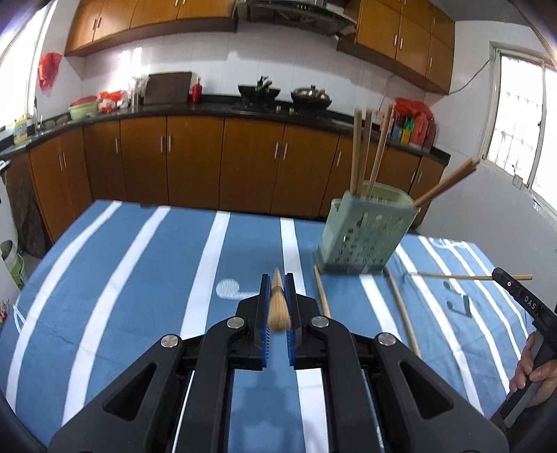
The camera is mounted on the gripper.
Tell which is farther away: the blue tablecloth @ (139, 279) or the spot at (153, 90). The spot at (153, 90).
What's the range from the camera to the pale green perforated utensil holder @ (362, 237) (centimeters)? 29.6 cm.
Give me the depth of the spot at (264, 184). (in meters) 1.436 m.
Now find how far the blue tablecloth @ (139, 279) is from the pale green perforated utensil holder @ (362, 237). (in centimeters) 32.6 cm.
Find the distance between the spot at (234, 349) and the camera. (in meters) 0.067 m.
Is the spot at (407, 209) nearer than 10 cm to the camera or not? No.
